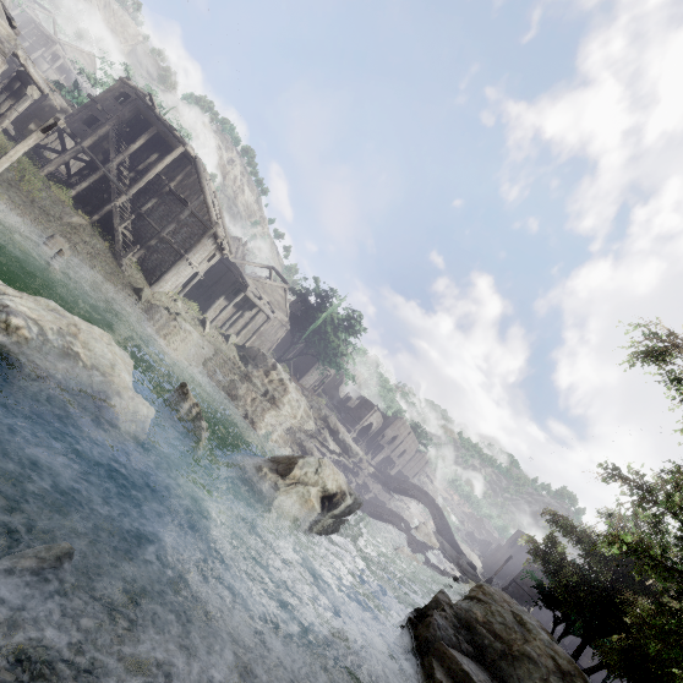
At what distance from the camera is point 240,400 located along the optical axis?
2929 centimetres

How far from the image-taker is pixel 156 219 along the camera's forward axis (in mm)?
29213

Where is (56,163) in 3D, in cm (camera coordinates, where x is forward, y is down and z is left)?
(2667, -1223, 1972)

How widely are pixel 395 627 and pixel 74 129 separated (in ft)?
118

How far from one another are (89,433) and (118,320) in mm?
12283

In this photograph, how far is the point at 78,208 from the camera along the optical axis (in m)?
27.0

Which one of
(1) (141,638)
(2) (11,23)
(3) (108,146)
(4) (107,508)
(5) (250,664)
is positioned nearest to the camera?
(1) (141,638)

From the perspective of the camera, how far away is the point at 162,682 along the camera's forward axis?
17.4 feet

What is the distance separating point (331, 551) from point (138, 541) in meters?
13.4

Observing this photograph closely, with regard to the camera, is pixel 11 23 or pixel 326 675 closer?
pixel 326 675

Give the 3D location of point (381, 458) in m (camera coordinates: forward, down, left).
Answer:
(70.65, 21.37, -6.96)

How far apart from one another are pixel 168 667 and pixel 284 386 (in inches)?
1208

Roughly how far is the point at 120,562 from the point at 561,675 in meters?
14.9

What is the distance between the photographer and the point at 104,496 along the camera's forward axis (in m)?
8.98

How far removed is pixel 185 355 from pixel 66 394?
54.4ft

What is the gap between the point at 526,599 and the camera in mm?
44928

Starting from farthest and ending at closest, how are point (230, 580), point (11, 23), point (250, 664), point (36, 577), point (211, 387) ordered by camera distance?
point (211, 387)
point (11, 23)
point (230, 580)
point (250, 664)
point (36, 577)

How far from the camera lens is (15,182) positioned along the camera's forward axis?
21.7m

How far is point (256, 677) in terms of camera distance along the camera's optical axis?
6928 mm

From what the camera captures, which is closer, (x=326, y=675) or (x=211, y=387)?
(x=326, y=675)

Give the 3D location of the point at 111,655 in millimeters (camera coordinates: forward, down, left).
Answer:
(5175, 4403, 3227)

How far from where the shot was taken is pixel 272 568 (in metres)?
12.8
